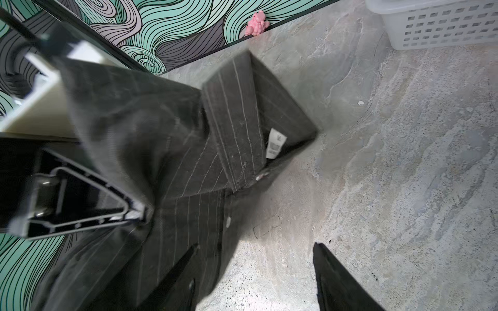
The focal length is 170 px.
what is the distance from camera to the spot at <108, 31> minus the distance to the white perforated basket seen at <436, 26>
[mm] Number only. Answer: 416
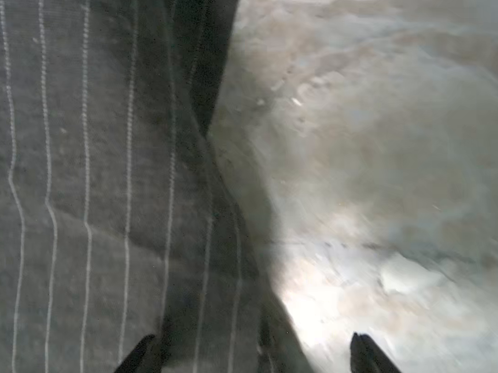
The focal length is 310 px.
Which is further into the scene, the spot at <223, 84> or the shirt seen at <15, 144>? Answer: spot at <223, 84>
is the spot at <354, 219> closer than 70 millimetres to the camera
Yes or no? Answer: No.
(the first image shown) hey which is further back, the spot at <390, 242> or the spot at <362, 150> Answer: spot at <362, 150>
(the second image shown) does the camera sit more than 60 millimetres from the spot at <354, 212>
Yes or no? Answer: Yes.
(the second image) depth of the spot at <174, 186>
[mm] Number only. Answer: 93
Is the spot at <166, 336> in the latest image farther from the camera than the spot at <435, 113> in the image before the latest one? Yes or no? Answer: No.
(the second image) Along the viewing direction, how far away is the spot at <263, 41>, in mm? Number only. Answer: 106
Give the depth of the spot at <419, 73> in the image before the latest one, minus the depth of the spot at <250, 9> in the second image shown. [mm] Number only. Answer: 157
